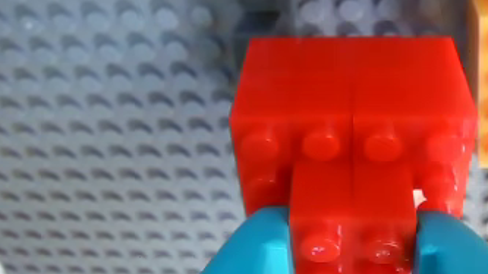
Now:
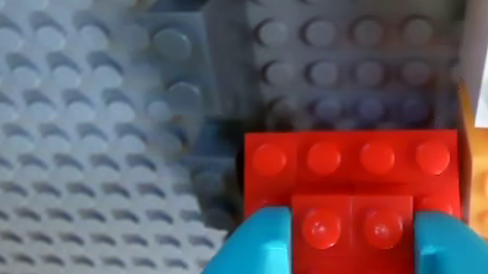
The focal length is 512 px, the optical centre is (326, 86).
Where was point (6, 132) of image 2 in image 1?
[64, 44]
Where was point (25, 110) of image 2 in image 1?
[82, 20]
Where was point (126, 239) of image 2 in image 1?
[170, 150]
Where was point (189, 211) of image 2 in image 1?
[227, 118]
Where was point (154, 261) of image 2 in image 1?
[195, 173]
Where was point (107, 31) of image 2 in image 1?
out of view
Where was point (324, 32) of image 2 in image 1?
out of view
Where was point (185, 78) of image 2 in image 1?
out of view
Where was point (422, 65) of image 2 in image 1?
out of view
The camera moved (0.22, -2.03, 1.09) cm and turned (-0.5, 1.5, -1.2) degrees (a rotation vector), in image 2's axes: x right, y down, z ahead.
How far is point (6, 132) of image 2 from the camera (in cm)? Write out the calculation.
Same point in image 1: (64, 44)
Lens distortion: small
Corrected for the turn = (64, 44) rotated by (0.5, -1.5, 1.2) degrees = (48, 33)
Parallax in y = 33 - 132 = -99 px
Pixels from centre = 33 - 86 = -53 px
Depth = (focal length * move down - pixels from centre * move ahead) / parallax = (512 * (-2.03) - (-53) * 1.09) / (-99) = (-1039.36 - (-57.77)) / (-99) = -981.59 / (-99) = 9.9 cm
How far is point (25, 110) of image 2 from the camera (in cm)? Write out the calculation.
Same point in image 1: (82, 20)
Lens distortion: small
Corrected for the turn = (82, 20) rotated by (0.5, -1.5, 1.2) degrees = (67, 9)
Parallax in y = 9 - 110 = -101 px
Pixels from centre = 9 - 86 = -77 px
Depth = (focal length * move down - pixels from centre * move ahead) / parallax = (512 * (-2.03) - (-77) * 1.09) / (-101) = (-1039.36 - (-83.93)) / (-101) = -955.43 / (-101) = 9.5 cm
